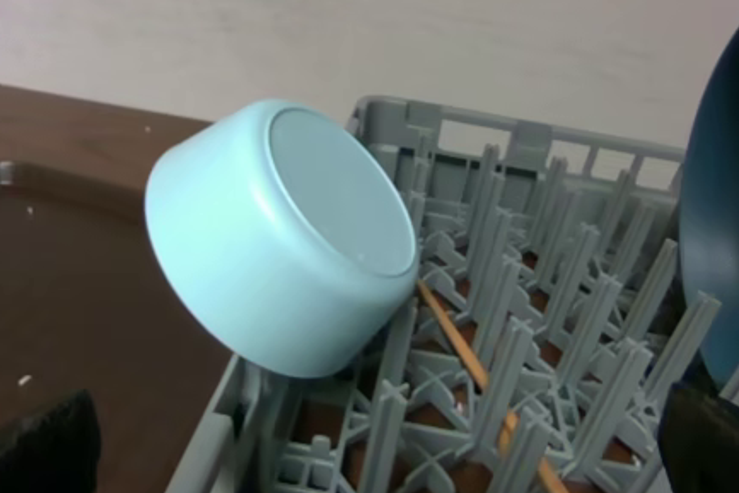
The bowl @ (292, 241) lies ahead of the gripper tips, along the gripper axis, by 91 millimetres.
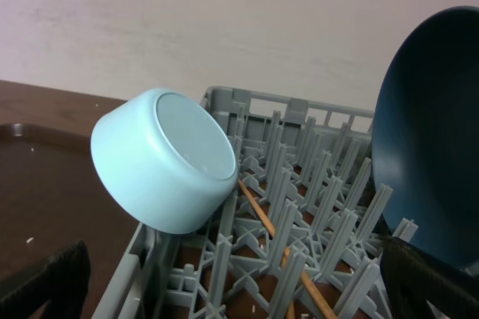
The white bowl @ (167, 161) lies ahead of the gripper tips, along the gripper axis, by 89 millimetres.
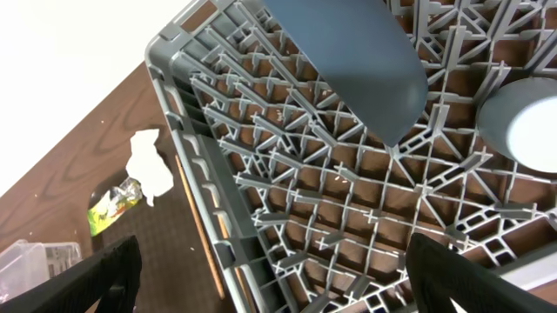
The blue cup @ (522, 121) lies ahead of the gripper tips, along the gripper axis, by 129 millimetres.
